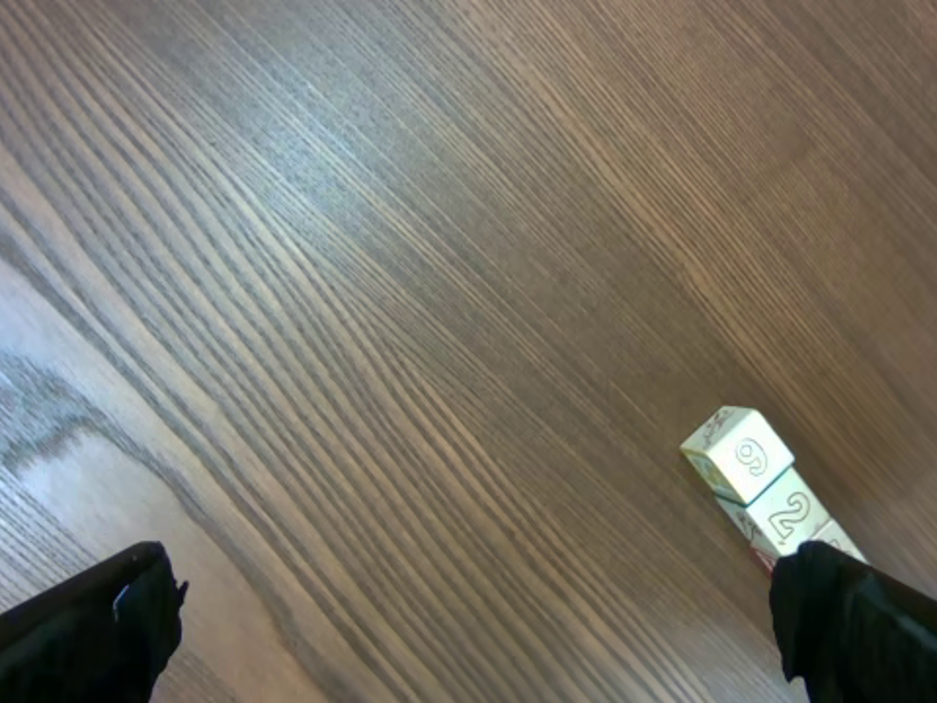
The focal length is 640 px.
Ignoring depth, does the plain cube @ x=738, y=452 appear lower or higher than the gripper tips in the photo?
higher
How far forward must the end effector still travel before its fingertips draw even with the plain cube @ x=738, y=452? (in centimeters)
~15.4 cm
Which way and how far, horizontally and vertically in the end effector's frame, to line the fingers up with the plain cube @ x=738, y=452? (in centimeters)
10.9 cm to the right / 8.5 cm down
